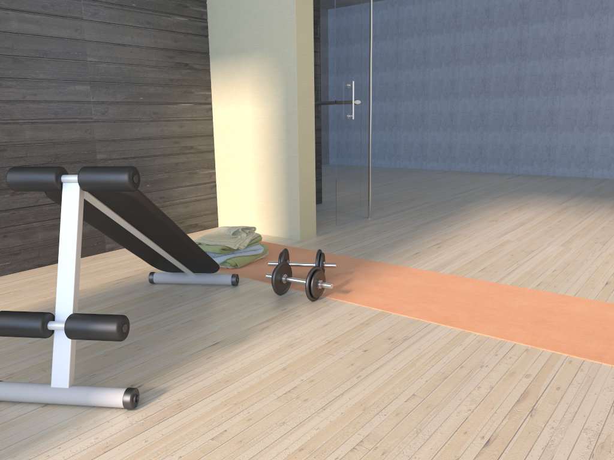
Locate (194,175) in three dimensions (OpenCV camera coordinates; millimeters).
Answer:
(-888, -429, 4202)

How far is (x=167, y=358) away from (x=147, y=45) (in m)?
2.54

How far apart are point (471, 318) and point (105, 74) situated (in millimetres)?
2755

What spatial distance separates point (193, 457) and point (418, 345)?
1020 millimetres

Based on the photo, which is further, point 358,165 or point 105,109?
point 358,165

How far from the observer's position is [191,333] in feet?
7.44

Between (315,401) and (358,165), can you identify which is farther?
(358,165)

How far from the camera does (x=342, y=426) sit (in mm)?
1570

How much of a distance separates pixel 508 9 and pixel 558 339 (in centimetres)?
688

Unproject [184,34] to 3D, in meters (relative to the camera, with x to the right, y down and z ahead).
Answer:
(-0.92, -1.46, 3.97)

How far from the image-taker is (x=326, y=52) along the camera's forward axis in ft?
15.5

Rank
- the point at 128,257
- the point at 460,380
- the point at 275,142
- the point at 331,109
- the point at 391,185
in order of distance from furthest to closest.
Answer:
the point at 391,185
the point at 331,109
the point at 275,142
the point at 128,257
the point at 460,380

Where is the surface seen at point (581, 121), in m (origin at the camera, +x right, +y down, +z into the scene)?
(3.79, -1.50, 7.33)

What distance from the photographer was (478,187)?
6560 mm

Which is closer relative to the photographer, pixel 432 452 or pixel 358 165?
pixel 432 452

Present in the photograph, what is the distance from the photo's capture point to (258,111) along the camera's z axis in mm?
3965

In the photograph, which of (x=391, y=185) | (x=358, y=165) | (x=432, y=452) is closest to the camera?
(x=432, y=452)

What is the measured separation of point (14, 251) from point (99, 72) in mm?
1267

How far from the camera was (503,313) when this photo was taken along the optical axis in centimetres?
242

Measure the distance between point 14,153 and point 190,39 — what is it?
5.16ft

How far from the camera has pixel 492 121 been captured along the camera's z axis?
808 centimetres

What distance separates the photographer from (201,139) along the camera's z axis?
4.21m

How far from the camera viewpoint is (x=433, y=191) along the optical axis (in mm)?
6320
